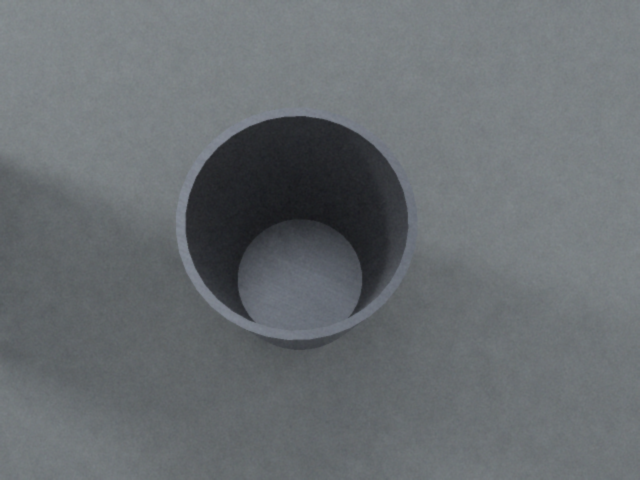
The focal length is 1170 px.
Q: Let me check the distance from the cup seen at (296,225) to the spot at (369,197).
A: 5.5 cm
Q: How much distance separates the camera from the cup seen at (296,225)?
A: 45.8 cm
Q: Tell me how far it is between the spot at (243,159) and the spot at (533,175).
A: 13.1 cm
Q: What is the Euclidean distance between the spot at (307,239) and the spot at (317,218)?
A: 0.9 cm
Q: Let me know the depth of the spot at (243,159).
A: 39.9 cm
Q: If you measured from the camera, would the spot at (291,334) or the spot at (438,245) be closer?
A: the spot at (291,334)
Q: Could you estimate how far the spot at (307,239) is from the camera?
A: 45.6 cm
